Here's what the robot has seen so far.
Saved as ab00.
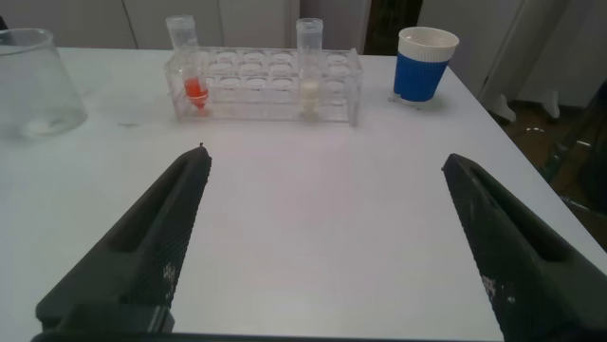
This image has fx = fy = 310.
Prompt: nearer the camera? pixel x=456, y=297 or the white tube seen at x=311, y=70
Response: pixel x=456, y=297

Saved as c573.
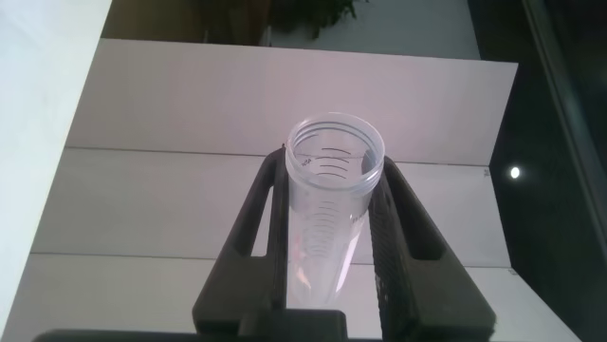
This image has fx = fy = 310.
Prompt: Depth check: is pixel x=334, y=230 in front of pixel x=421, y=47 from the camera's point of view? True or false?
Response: true

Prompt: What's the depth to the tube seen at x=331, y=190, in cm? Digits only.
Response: 10.2

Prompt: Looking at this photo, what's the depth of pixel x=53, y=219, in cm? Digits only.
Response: 104.8

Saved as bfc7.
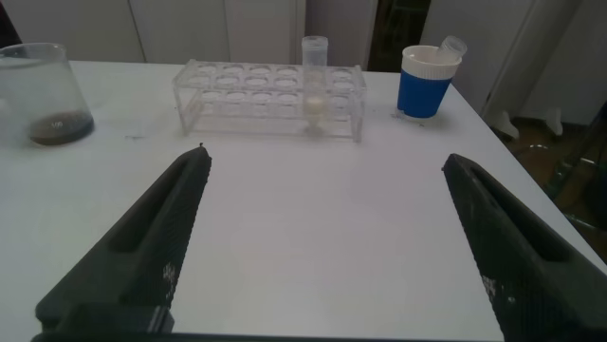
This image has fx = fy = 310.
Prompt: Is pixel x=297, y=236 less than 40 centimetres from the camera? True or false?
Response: true

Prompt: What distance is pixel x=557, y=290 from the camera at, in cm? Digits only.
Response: 6.7

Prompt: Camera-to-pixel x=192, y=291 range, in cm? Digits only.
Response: 24.6

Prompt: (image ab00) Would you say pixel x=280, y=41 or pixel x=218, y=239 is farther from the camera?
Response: pixel x=280, y=41

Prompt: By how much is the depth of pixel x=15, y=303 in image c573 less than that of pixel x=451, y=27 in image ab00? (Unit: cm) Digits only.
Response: 58.0

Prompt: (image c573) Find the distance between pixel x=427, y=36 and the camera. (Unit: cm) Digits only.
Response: 366.9

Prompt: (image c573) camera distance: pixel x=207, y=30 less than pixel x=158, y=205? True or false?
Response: false

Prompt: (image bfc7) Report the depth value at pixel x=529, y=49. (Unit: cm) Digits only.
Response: 144.0

